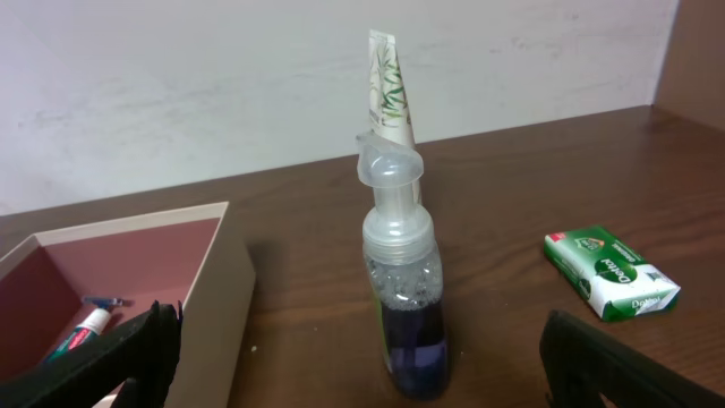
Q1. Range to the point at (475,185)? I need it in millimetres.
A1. 483 mm

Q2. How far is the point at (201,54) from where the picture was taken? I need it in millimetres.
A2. 502 mm

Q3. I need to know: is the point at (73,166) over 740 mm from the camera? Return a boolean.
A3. false

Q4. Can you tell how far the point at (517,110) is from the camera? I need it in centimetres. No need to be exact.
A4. 60 cm

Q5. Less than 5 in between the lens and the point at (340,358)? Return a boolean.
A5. false

